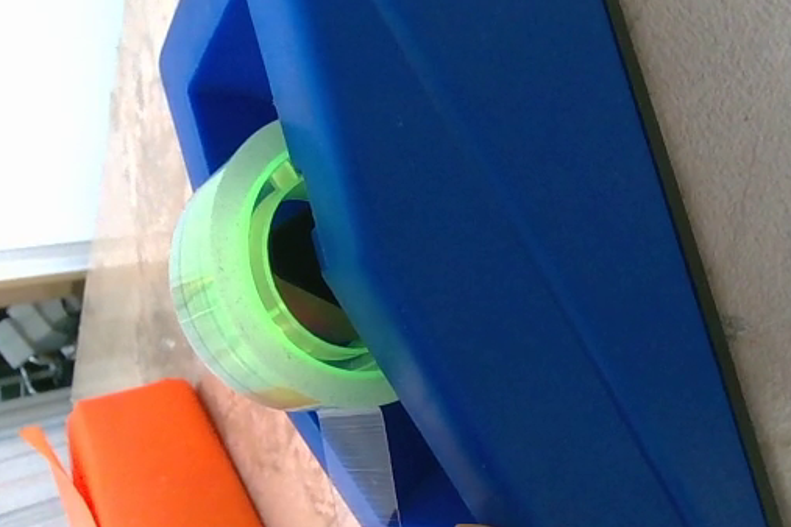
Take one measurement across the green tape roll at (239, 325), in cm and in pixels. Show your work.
Real span ≈ 3.5 cm
Edge pixels: (210, 178), (308, 407)
Apparent span = √((308 - 210)² + (407 - 178)²) = 249 px
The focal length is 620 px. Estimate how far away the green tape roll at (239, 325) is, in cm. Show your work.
Depth = focal length · real span / apparent span = 620 · 3.5 / 249 = 8.7 cm
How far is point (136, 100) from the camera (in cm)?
35.9
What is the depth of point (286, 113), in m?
0.082
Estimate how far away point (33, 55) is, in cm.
43.6
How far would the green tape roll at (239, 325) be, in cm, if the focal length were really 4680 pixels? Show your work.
Depth = focal length · real span / apparent span = 4680 · 3.5 / 249 = 65.8 cm
